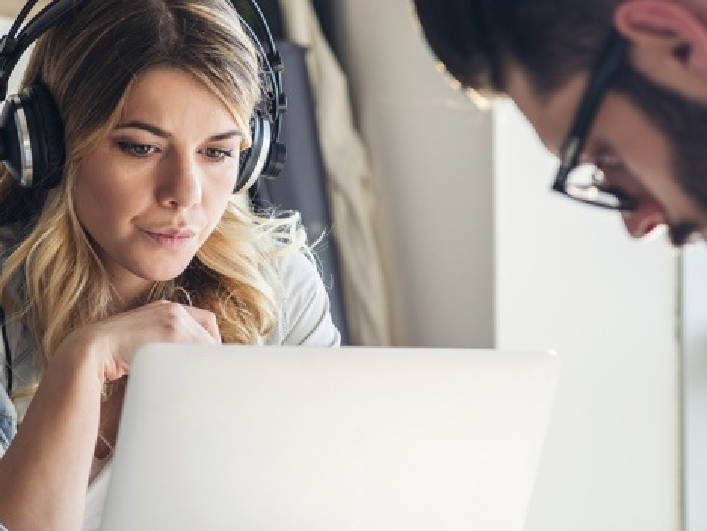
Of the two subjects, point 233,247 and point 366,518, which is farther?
point 233,247

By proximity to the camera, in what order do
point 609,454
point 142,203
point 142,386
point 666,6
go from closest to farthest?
point 666,6, point 142,386, point 142,203, point 609,454

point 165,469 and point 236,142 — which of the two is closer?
point 165,469

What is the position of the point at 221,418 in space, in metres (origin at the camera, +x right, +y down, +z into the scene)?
(-0.09, 0.11, 1.07)

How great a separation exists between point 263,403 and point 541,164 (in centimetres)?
214

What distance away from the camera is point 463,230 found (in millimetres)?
3230

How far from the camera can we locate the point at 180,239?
68.8 inches

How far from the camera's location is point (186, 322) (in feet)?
4.74

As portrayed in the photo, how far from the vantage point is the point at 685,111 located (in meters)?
0.88

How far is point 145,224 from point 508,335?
146 cm

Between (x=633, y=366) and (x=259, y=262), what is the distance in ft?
4.40

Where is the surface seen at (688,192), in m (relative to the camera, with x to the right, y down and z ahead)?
(0.19, -0.04, 0.90)

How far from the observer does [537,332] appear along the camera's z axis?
3092 millimetres

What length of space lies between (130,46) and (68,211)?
8.2 inches

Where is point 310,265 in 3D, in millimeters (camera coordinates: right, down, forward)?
(-57, 0, 2026)

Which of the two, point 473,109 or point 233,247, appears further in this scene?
point 473,109

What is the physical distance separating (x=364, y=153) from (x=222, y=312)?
159 centimetres

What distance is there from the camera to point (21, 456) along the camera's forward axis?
4.67ft

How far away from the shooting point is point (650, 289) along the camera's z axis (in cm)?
310

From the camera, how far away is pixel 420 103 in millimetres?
3319

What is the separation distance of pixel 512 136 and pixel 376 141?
415 millimetres

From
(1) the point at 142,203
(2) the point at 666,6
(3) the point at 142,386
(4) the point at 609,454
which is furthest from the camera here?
(4) the point at 609,454

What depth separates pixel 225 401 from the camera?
3.50ft
